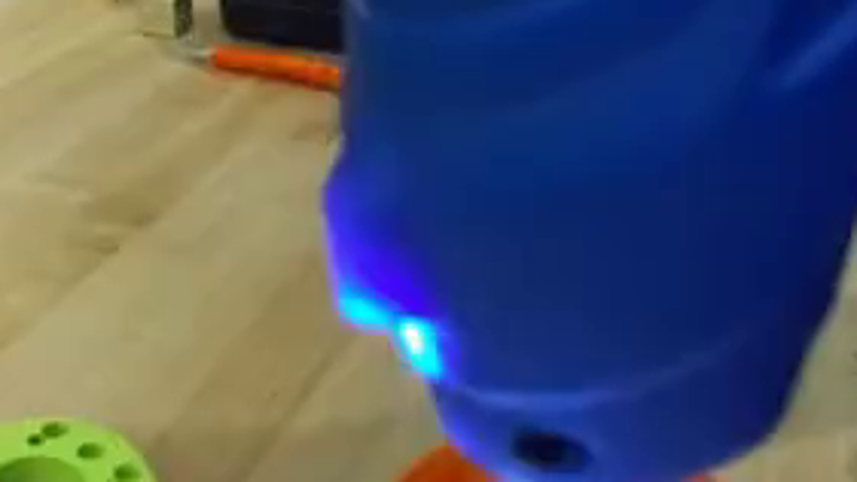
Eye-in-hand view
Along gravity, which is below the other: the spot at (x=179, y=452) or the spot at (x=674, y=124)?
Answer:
The one that's lower is the spot at (x=179, y=452).
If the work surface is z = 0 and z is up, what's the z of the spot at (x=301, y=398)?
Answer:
Relative to the work surface, the height of the spot at (x=301, y=398) is 0 millimeters.
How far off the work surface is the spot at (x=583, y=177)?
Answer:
Measured up from the work surface, the spot at (x=583, y=177) is at 251 millimeters.
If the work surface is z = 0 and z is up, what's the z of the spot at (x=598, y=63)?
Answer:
Relative to the work surface, the height of the spot at (x=598, y=63) is 259 millimeters.
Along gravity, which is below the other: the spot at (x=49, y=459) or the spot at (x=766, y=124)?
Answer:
The one that's lower is the spot at (x=49, y=459).
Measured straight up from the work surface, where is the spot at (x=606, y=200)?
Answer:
Measured up from the work surface, the spot at (x=606, y=200) is at 250 millimeters.
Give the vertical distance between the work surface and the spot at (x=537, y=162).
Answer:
Relative to the work surface, the height of the spot at (x=537, y=162) is 252 millimeters.
